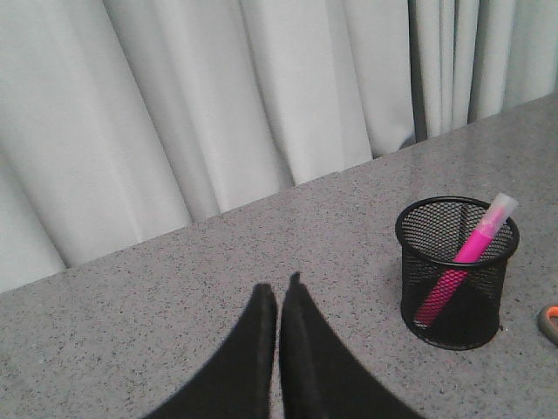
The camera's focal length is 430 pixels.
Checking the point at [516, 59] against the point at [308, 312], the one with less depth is the point at [308, 312].
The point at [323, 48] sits 52.3 cm from the camera.
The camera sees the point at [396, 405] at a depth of 6.4 cm.
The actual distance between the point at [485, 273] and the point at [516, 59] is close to 55.1 cm.
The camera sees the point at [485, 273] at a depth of 31.0 cm.
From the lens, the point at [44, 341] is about 42.8 cm away.
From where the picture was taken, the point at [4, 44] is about 41.9 cm away.
